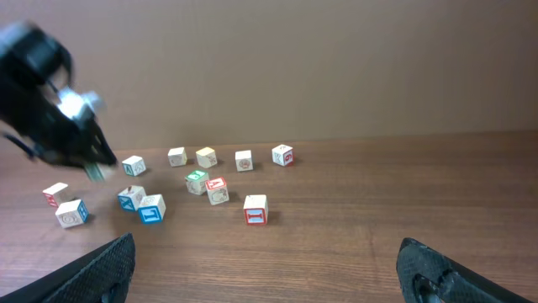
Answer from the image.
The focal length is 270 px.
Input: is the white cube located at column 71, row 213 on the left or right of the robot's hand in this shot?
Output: left
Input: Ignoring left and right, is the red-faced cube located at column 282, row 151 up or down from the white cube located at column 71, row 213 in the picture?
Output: up
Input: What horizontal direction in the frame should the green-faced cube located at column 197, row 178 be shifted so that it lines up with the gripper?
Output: right
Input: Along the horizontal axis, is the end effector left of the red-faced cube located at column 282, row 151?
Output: Yes
